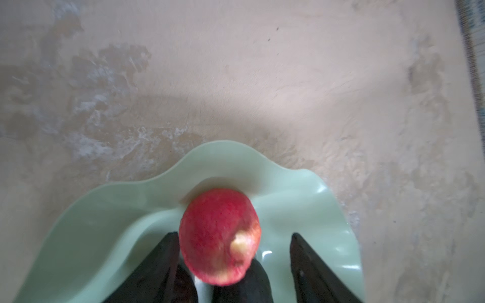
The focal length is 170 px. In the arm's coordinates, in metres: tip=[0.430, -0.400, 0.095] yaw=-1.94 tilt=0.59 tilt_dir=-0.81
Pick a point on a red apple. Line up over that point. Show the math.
Red apple: at (219, 230)
Spot straight below the gripper: (228, 238)
Offset right in the picture ≈ -0.005 m
Offset up in the picture ≈ 0.005 m
Picture right, in the arm's axes = (cos(yaw), sin(yaw)) = (cos(-1.94), sin(-1.94)) = (-0.361, -0.933)
Picture up, in the arm's axes = (-sin(yaw), cos(yaw)) = (0.933, -0.361)
Move = offset right × picture right + offset up × picture up = -0.005 × (-0.361, -0.933) + 0.005 × (0.933, -0.361) = (0.006, 0.003) m
New position = tip + move = (0.430, -0.400) + (0.006, 0.003) = (0.436, -0.397) m
Length of the move = √(0.006² + 0.003²) = 0.007 m
Already lined up (within 0.02 m)? 0.007 < 0.02, so yes
